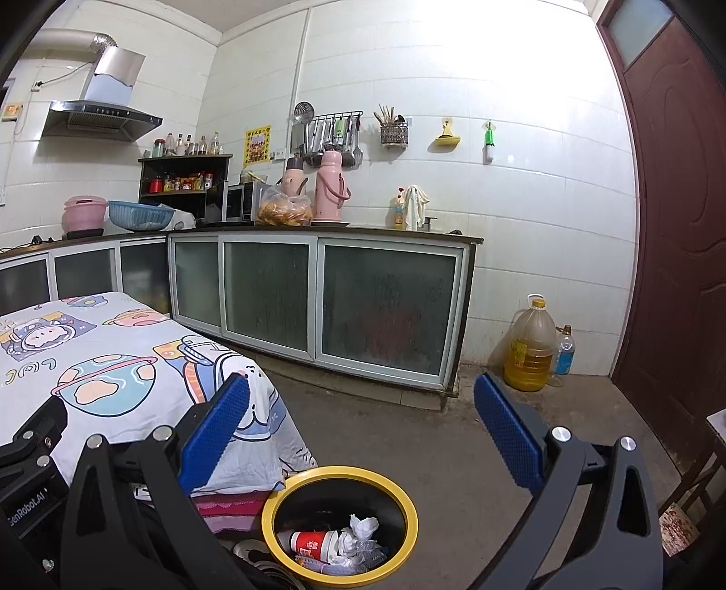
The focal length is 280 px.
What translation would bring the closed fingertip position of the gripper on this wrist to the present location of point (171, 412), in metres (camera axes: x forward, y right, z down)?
(0.136, -0.242, 0.111)

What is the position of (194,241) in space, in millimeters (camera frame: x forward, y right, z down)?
(1406, -992, -316)

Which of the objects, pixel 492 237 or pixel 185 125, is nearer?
pixel 492 237

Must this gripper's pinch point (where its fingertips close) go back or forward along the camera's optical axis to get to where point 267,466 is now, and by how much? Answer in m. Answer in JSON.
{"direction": "forward", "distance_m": 0.240}

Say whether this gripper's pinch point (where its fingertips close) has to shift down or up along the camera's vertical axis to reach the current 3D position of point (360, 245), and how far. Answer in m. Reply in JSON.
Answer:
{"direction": "up", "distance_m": 0.230}

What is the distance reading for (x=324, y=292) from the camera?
3.916 feet

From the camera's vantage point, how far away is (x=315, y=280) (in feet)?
3.832

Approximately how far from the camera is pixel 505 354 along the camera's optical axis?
149.1 cm

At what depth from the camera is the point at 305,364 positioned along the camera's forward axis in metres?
1.264

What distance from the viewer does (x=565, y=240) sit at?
4.111 ft

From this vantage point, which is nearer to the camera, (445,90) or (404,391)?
(404,391)

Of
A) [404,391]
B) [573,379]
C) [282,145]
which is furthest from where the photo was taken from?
[282,145]

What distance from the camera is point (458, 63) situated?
1.234 meters

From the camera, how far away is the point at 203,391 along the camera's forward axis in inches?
12.79

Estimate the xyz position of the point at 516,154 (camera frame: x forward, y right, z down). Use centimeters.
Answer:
(126.1, 86.5, -79.0)

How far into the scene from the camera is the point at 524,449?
0.230 ft

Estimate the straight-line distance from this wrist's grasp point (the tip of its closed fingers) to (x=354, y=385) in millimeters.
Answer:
1166

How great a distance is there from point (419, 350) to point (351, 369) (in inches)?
12.12

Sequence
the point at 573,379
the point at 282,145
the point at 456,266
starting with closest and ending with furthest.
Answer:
the point at 456,266 < the point at 573,379 < the point at 282,145

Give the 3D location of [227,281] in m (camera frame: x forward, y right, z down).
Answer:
(1.358, -0.722, -0.073)

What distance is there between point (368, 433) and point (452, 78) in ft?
6.462

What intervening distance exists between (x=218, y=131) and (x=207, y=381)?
241.1 centimetres

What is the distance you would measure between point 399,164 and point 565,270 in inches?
45.17

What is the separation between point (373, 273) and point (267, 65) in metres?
2.080

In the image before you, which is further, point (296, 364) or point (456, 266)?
point (296, 364)

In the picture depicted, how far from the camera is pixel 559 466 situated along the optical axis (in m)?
0.053

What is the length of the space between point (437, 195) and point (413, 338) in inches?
33.24
